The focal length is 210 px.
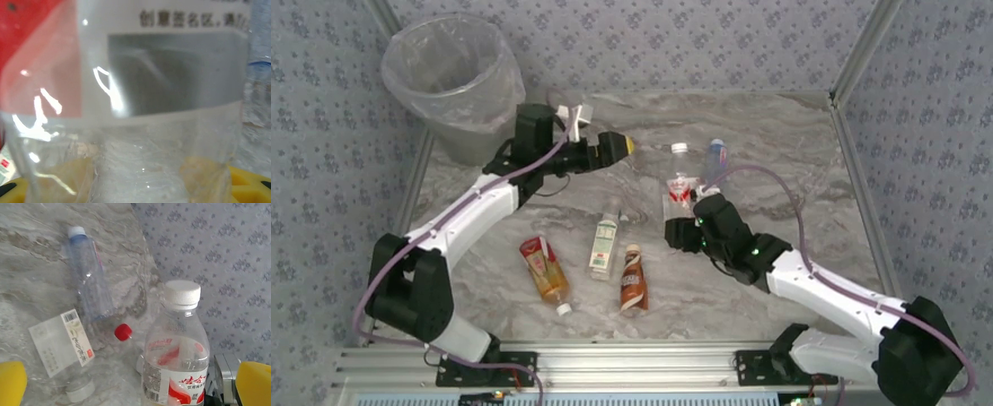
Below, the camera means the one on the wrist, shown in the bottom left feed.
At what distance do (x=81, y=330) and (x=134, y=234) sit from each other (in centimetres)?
41.9

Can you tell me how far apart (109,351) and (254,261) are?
49.5 centimetres

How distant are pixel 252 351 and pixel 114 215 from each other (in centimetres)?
58.3

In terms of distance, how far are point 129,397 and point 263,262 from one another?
52.0 centimetres

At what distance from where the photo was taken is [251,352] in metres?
0.694

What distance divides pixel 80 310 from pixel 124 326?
0.090 meters

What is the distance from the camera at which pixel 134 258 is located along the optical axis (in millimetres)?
602

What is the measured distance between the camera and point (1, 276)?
0.291 meters

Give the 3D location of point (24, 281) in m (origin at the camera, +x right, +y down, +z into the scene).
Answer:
(-0.170, -0.035, 0.316)

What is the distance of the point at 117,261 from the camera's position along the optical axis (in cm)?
53.0

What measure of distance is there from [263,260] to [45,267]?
58.2cm

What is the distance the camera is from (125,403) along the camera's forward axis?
413 mm

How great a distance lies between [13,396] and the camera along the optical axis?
3.36 inches

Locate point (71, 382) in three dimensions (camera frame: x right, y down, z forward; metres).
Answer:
(-0.093, 0.113, 0.307)

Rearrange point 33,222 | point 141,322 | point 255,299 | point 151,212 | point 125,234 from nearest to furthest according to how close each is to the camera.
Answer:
point 33,222 < point 141,322 < point 125,234 < point 255,299 < point 151,212

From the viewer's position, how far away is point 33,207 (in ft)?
1.207

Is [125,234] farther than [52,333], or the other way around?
[125,234]

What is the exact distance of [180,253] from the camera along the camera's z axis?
0.720 m

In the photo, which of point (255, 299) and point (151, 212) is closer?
point (255, 299)

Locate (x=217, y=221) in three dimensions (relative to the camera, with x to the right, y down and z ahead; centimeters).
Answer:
(24.9, -25.2, 63.7)

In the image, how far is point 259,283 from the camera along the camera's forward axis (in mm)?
629

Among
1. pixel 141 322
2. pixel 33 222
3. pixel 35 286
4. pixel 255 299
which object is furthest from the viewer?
pixel 255 299

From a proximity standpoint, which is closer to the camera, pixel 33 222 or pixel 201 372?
pixel 201 372
